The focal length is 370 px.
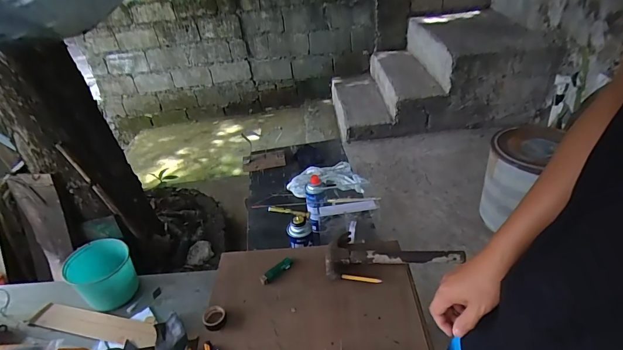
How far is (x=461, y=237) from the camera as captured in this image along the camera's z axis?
193.6 cm

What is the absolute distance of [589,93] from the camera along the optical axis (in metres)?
2.054

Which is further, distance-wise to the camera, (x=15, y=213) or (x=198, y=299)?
(x=15, y=213)

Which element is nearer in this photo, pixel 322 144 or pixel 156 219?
pixel 322 144

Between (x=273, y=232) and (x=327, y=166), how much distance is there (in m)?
0.350

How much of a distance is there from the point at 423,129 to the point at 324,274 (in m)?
2.159

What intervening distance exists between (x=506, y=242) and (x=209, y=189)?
1.953m

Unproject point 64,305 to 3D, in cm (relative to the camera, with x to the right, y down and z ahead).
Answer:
(-53.8, 28.4, 79.7)

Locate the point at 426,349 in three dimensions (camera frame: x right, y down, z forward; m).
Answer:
(0.200, 0.303, 0.637)

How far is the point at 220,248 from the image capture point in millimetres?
1772

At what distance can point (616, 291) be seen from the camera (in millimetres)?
260

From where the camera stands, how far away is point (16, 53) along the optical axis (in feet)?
4.020

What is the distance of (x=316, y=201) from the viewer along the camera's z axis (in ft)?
3.637

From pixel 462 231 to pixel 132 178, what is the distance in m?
1.663

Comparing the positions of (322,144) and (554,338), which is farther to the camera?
(322,144)

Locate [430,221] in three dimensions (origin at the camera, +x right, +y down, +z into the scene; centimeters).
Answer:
(64.7, 25.4, 199.6)

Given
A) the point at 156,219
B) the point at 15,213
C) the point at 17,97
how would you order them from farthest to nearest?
the point at 156,219 → the point at 15,213 → the point at 17,97

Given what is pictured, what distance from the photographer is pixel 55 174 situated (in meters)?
1.396

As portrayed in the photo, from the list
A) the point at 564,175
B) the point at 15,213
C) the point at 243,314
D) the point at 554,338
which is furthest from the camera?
the point at 15,213

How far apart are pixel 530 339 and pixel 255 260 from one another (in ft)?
1.957

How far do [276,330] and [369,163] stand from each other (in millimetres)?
1846

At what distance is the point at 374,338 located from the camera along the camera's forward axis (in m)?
0.659

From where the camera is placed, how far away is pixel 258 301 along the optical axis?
29.55 inches
